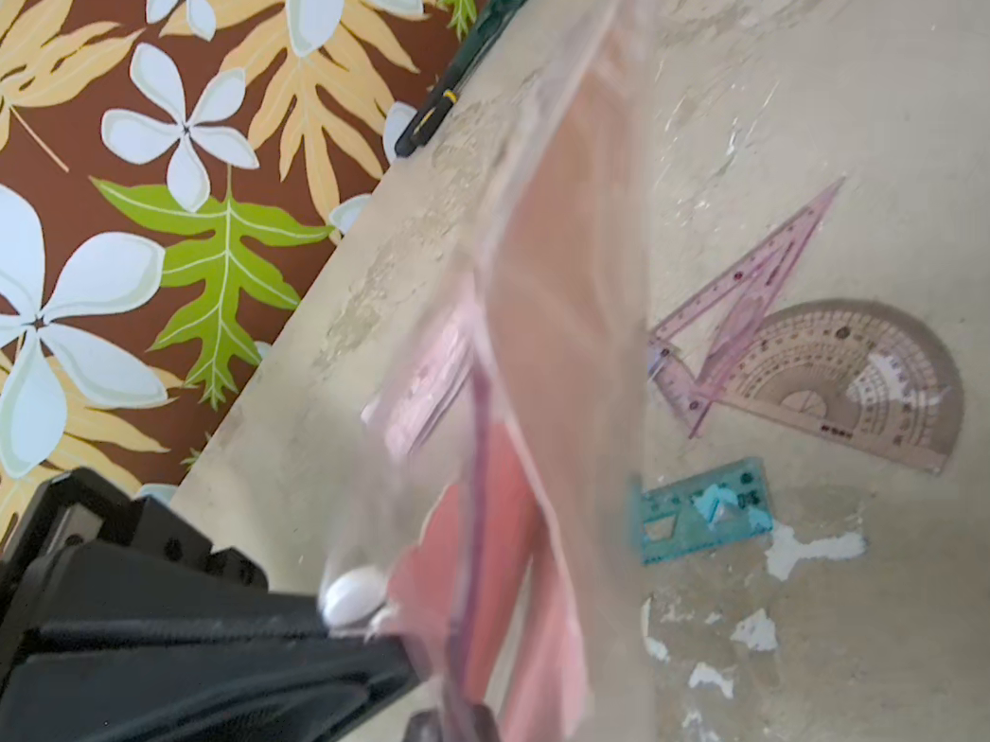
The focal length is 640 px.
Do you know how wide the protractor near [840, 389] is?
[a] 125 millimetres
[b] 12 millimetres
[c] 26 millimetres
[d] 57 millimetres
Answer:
[d]
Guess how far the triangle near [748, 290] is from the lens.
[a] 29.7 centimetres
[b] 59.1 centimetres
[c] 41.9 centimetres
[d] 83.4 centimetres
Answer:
[a]
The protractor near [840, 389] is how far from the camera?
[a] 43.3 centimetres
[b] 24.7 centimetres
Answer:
[b]
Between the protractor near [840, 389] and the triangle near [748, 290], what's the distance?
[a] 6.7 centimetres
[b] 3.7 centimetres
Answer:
[a]
